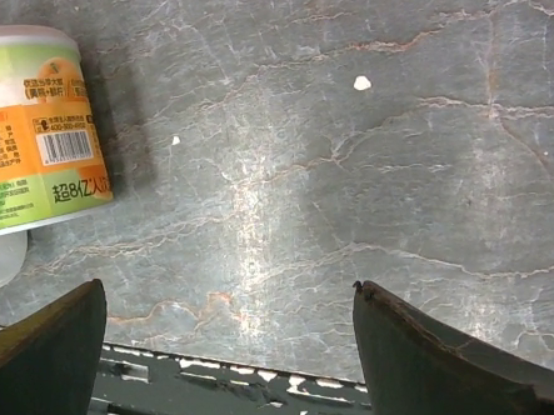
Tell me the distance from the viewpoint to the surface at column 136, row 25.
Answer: About 25.3 cm.
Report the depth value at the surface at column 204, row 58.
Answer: Maybe 24.7 cm.
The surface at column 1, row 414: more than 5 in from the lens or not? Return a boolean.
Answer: False
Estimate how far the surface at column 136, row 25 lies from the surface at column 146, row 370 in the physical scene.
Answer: Somewhere around 19.6 cm.
